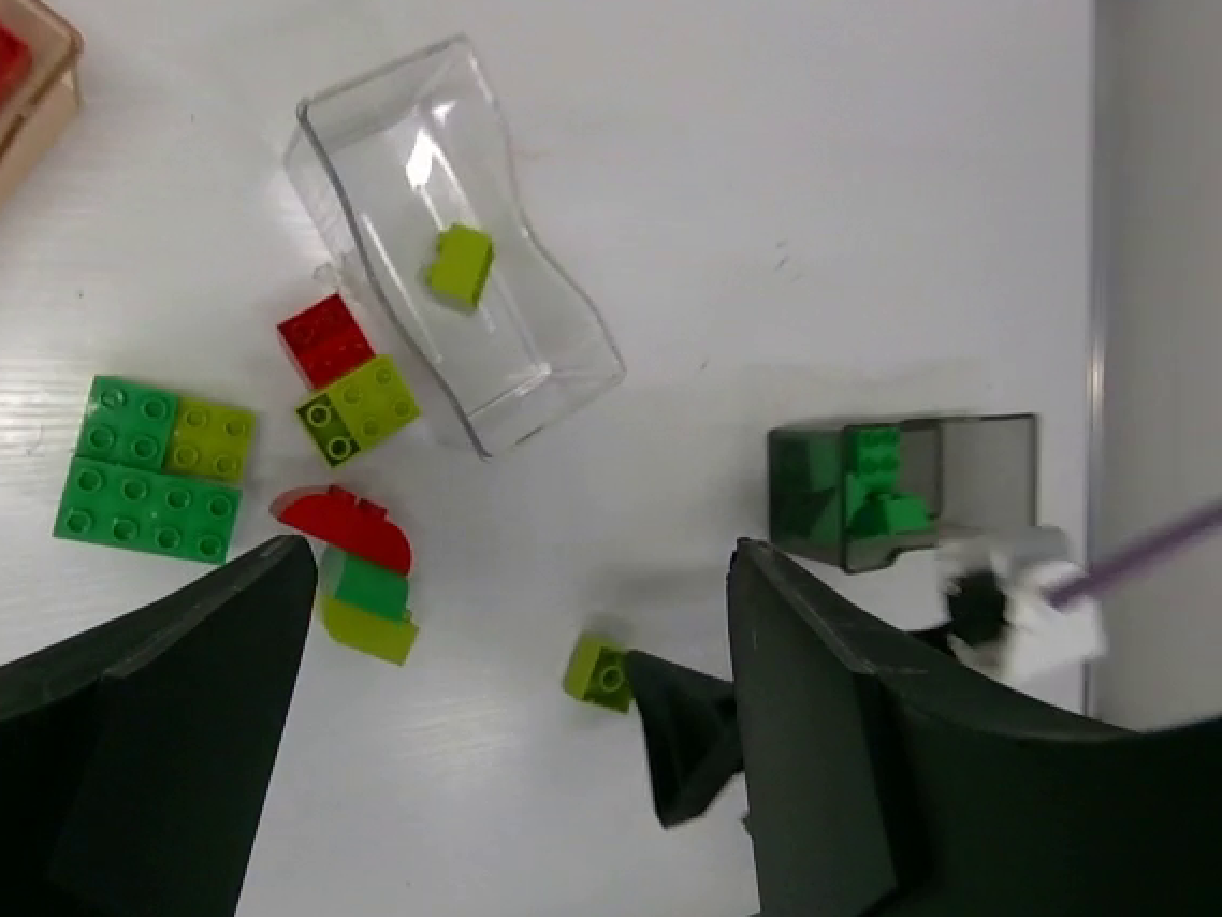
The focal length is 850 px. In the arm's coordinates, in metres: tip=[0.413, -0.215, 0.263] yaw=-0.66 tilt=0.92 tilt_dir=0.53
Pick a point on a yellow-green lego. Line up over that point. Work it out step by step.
Yellow-green lego: at (213, 434)
Spot straight below the gripper: (275, 471)
Offset right in the picture ≈ -0.028 m
Offset up in the picture ≈ 0.016 m
Picture right, in the arm's axes = (cos(yaw), sin(yaw)) = (cos(-0.66), sin(-0.66)) = (0.790, -0.613)
Picture up, in the arm's axes = (-sin(yaw), cos(yaw)) = (0.613, 0.790)
Move = offset right · picture right + offset up · picture up = -0.028 · (0.790, -0.613) + 0.016 · (0.613, 0.790) = (-0.012, 0.030) m
Goal = tip + move = (0.413, -0.215) + (-0.012, 0.030) = (0.401, -0.185) m
Distance to move = √((-0.012)² + 0.030²) = 0.032 m
Lined up before the move (within 0.02 m)? 0.032 ≥ 0.02, so no
